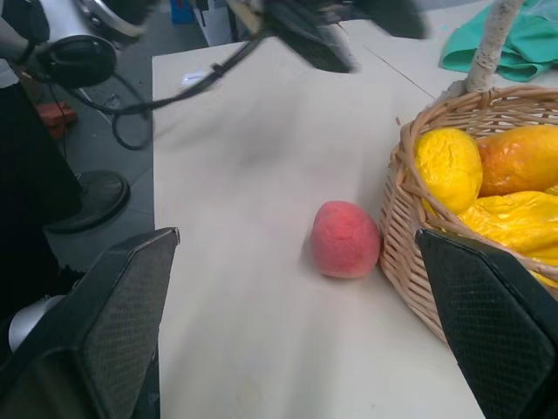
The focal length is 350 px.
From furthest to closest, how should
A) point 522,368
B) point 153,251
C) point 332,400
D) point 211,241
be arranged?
point 211,241 > point 332,400 > point 153,251 > point 522,368

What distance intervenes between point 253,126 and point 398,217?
271 mm

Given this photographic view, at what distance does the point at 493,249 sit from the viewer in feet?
0.248

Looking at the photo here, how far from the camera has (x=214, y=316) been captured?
0.859ft

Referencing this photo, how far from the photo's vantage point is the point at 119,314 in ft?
0.208

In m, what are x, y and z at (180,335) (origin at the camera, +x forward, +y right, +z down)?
(0.251, -0.069, 0.093)

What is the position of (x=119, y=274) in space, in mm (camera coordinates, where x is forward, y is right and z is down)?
(65, -30, 12)

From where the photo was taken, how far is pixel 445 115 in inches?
10.91

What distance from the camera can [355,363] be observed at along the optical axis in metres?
0.231

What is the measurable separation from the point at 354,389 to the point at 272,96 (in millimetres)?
407

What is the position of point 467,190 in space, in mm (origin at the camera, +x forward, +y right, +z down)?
(229, 129, -12)

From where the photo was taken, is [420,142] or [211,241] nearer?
[420,142]

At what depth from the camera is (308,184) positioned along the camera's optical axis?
0.361 metres

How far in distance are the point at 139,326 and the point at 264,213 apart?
0.264 m

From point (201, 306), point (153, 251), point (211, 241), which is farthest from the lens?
point (211, 241)

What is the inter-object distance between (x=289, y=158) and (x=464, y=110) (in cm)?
18.2

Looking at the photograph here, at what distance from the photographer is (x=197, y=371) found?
233 millimetres

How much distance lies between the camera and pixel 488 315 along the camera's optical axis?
0.224ft

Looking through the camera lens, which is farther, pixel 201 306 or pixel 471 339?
pixel 201 306

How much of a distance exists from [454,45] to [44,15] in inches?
21.85

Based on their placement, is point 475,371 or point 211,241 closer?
point 475,371

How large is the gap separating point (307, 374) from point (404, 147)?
0.167 meters

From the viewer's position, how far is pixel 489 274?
68 mm
